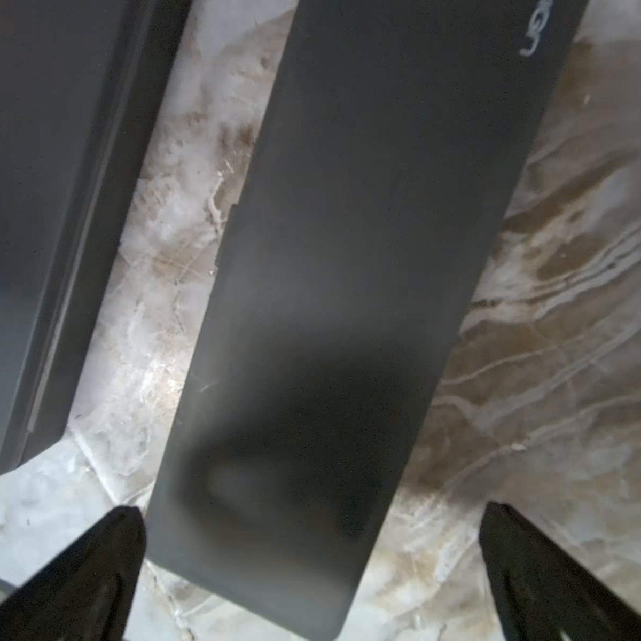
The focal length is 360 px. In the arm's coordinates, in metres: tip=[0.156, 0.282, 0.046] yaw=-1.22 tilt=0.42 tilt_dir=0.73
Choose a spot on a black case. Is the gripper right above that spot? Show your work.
Black case: at (28, 87)
Going straight down, the gripper lands at: (321, 506)
Error right in the image ≈ -0.086 m
Error up in the image ≈ 0.112 m
Image right, in the arm's axes = (cos(yaw), sin(yaw)) = (cos(-1.22), sin(-1.22)) = (0.344, -0.939)
Image up, in the arm's axes = (-sin(yaw), cos(yaw)) = (0.939, 0.344)
Move = error right × image right + error up × image up = -0.086 × (0.344, -0.939) + 0.112 × (0.939, 0.344) = (0.076, 0.119) m
Goal = tip + move = (0.156, 0.282) + (0.076, 0.119) = (0.232, 0.401) m
Length of the move = √(0.076² + 0.119²) = 0.141 m
Lined up (within 0.02 m)? 0.141 ≥ 0.02, so no
